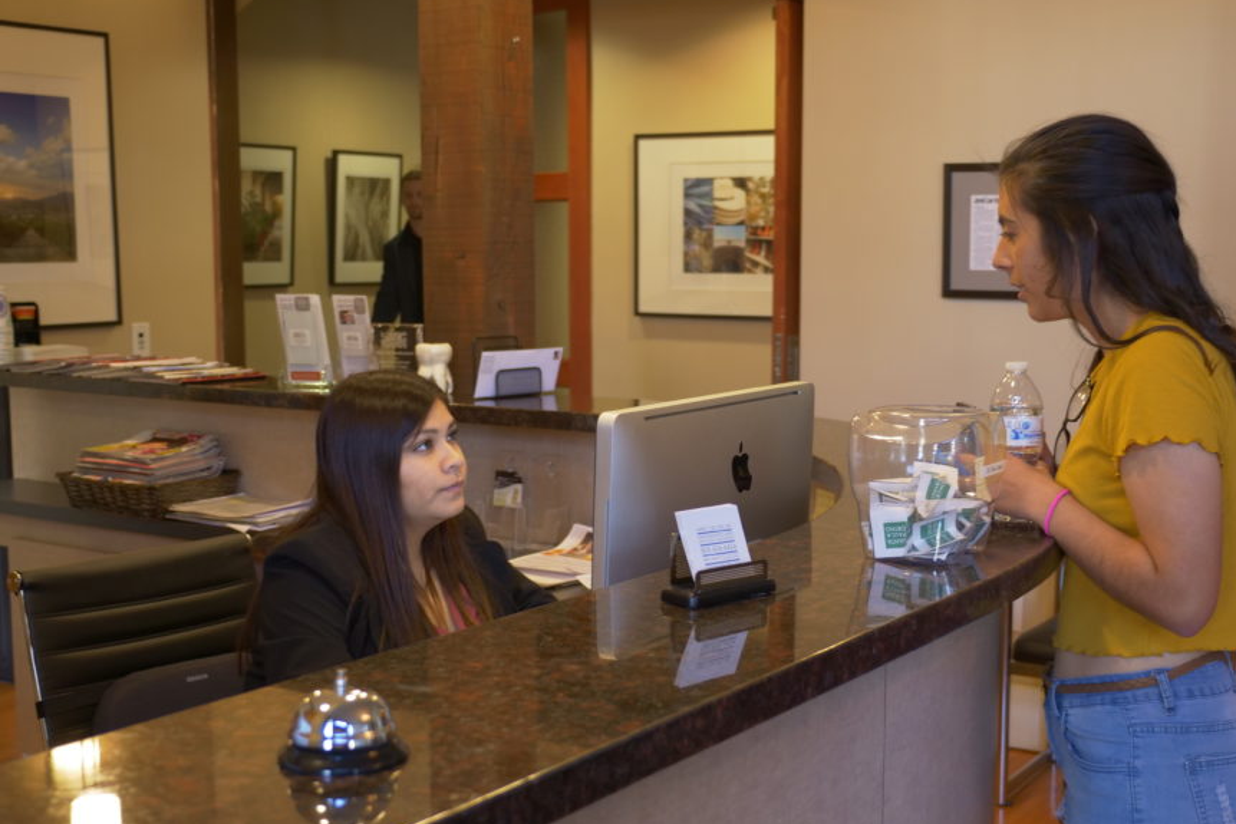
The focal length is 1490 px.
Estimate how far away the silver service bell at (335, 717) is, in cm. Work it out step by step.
Edge pixels: (279, 756), (407, 756)
True size ≈ 9.7 cm
Apparent size = 407 − 279 = 128 px
Depth = focal length × true size ÷ apparent size = 1490 × 9.7 ÷ 128 = 112.9 cm
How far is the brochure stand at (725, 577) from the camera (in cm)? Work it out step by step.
Edge pixels: (670, 564), (774, 591)
True size ≈ 12.6 cm
Apparent size = √((774 − 670)² + (591 − 564)²) = 107 px
Depth = focal length × true size ÷ apparent size = 1490 × 12.6 ÷ 107 = 175.5 cm
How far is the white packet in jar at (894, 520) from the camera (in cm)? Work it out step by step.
Edge pixels: (887, 490), (884, 559)
True size ≈ 9.2 cm
Apparent size = √((887 − 884)² + (559 − 490)²) = 69 px
Depth = focal length × true size ÷ apparent size = 1490 × 9.2 ÷ 69 = 198.7 cm
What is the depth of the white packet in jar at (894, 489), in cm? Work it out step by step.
Edge pixels: (868, 494), (915, 491)
True size ≈ 6.3 cm
Apparent size = √((915 − 868)² + (494 − 491)²) = 47 px
Depth = focal length × true size ÷ apparent size = 1490 × 6.3 ÷ 47 = 199.7 cm
